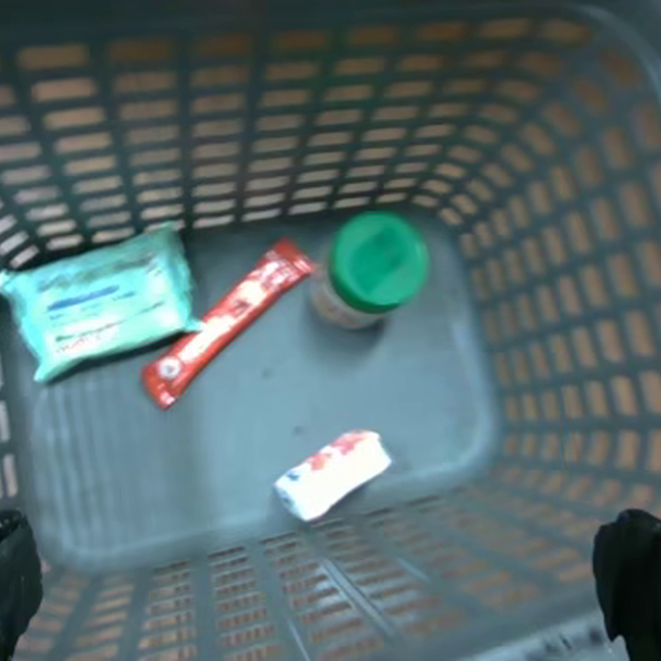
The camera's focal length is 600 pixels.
A point one quarter of the way from the red sachet seen at (226, 325) toward the green-lidded jar lies on which side of the red sachet seen at (226, 325), right or left?
(1) left
(2) right
=> (2) right
From the camera's spot, on which side of the green wipes pack should I tell someone to look for the red sachet seen at (226, 325), right or left?
(1) right
(2) left
=> (1) right
Suppose wrapping paper unrolled sideways across the frame reached the green wipes pack first and the green-lidded jar second. Which edge, left or right, did it start at?
(1) right
(2) left
=> (2) left
